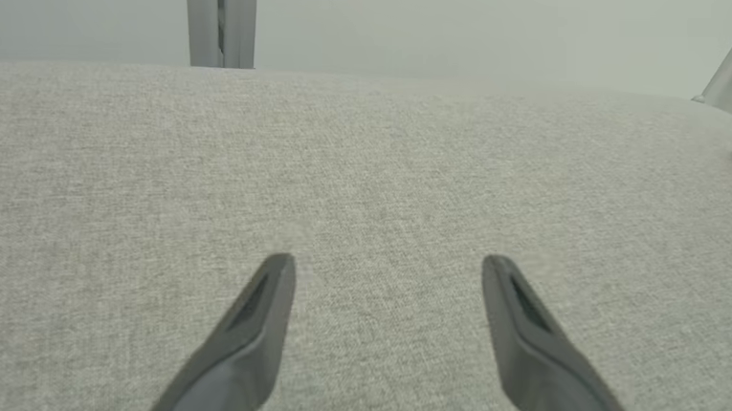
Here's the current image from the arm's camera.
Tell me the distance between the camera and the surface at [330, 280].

0.159 m

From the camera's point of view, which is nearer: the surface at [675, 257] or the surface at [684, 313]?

the surface at [684, 313]

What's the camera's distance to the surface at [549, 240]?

0.205 m

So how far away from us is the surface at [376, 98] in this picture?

0.300 m

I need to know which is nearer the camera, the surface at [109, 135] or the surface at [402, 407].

the surface at [402, 407]

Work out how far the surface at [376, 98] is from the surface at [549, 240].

0.147 m

